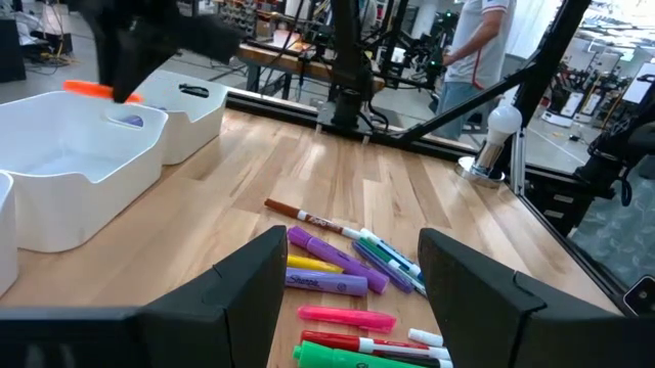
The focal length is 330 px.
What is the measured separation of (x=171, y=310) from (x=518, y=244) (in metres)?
0.528

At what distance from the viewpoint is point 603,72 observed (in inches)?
148.99

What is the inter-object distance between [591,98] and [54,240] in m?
5.035

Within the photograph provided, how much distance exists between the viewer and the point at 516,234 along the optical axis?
1.667 feet

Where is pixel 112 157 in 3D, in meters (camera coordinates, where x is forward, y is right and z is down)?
(0.431, -0.285, -0.038)

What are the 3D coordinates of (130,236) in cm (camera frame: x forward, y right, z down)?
(32.5, -19.7, 4.9)

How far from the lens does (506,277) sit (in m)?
0.072

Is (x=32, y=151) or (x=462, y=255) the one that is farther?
(x=32, y=151)

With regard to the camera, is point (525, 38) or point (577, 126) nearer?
point (525, 38)

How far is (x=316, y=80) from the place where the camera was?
1.695 meters

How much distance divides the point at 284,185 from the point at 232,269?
1.373ft

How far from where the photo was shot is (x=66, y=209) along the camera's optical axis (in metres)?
0.268

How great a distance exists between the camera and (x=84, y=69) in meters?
3.379

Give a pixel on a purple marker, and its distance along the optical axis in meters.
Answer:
(330, 282), 0.313 meters

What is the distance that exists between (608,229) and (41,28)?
5.416m

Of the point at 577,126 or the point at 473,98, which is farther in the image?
the point at 577,126

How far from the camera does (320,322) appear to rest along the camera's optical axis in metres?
0.284

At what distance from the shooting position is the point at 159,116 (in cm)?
40.9
